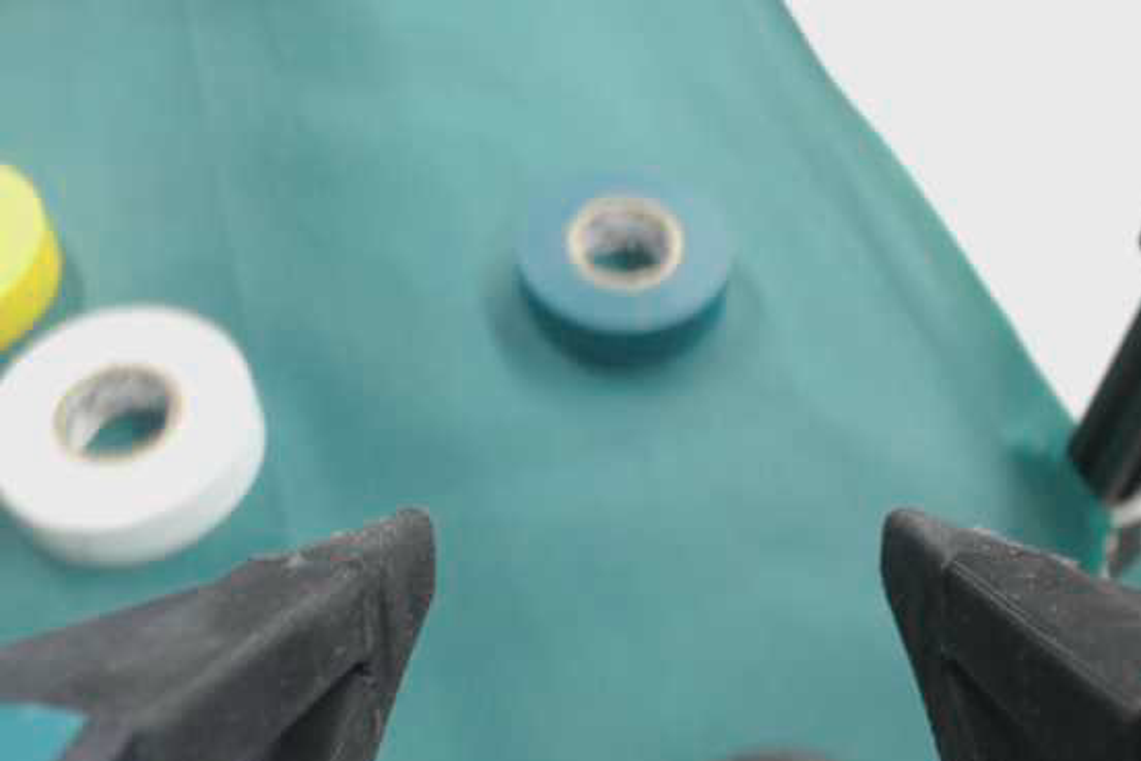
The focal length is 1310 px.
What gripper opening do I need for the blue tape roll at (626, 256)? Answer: 6.8 cm
